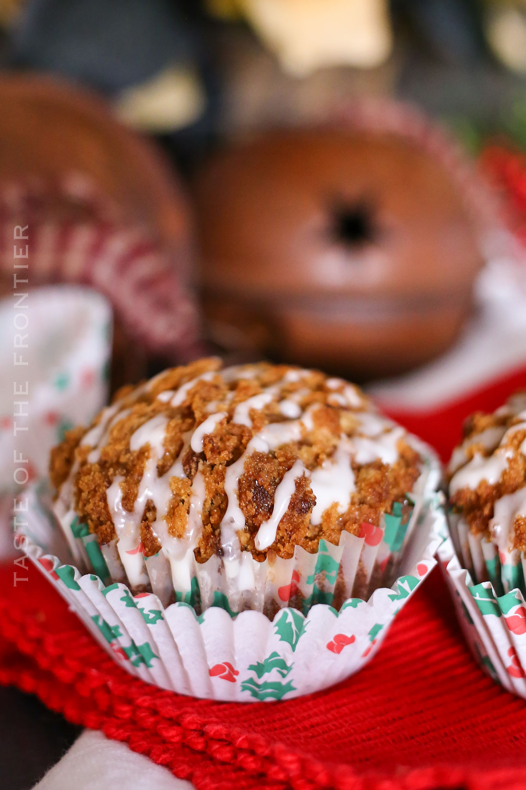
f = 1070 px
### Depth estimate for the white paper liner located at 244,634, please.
That's 19.5 centimetres.

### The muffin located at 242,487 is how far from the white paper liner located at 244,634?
Just about 2.7 centimetres.

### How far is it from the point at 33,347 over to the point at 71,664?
About 9.7 centimetres apart.

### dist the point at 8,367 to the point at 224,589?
Around 10.3 centimetres, point to point.

